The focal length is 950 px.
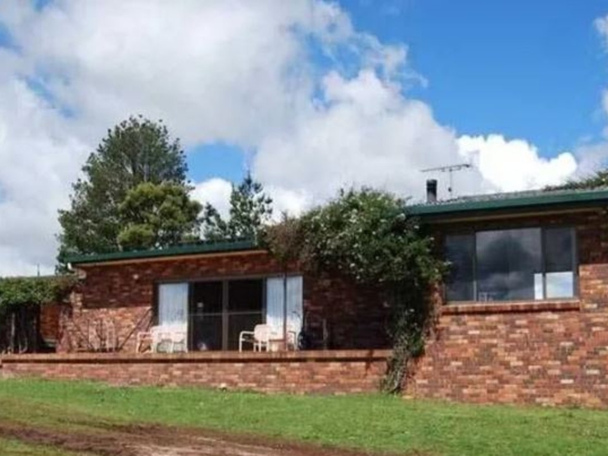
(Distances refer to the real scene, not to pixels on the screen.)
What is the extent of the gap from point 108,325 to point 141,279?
1520 millimetres

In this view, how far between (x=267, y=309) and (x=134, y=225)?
22691mm

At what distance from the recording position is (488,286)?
54.5 feet

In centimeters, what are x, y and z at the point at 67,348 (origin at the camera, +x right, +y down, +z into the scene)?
(-602, 307, 2407)

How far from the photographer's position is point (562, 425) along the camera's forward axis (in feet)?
43.0

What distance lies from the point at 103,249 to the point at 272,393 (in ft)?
94.1

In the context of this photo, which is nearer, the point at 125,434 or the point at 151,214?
the point at 125,434

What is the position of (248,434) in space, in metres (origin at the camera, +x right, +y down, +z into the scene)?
(-0.74, 2.75, 12.66)

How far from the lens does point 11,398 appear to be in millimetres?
17191

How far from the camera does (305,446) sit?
1160cm

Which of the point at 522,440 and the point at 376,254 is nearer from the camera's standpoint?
the point at 522,440

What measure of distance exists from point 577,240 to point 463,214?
194 cm

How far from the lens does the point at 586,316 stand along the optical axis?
51.5 ft

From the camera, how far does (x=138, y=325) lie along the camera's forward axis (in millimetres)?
22597

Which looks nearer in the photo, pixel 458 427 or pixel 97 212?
pixel 458 427

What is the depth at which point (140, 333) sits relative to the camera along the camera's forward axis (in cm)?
2257

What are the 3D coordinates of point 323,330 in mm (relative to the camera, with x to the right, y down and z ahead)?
(405, 2118, 19568)

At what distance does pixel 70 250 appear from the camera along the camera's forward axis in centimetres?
4584

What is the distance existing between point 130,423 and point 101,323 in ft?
32.5

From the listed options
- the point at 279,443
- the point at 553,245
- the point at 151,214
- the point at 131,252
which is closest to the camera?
the point at 279,443

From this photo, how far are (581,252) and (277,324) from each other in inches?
288

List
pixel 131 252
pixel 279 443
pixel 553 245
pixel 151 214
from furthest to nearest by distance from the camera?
pixel 151 214
pixel 131 252
pixel 553 245
pixel 279 443

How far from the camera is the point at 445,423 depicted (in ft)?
43.2
